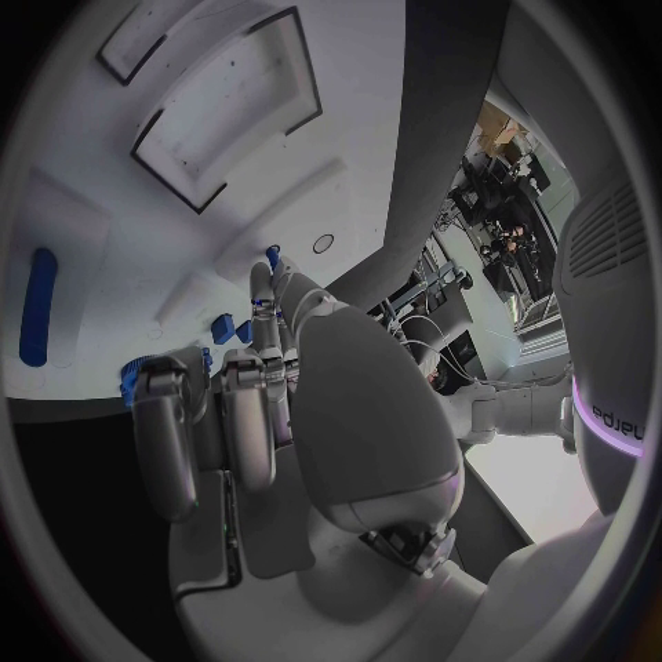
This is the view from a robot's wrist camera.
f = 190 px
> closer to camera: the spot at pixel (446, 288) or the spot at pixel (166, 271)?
Should be the spot at pixel (166, 271).
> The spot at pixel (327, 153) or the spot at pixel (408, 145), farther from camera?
The spot at pixel (408, 145) is the more distant one.
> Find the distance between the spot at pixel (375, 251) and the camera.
It's about 26.9 centimeters away.
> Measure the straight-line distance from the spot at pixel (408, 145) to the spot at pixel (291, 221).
About 11.6 centimeters apart.
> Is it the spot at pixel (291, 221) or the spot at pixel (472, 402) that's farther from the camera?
The spot at pixel (472, 402) is further away.
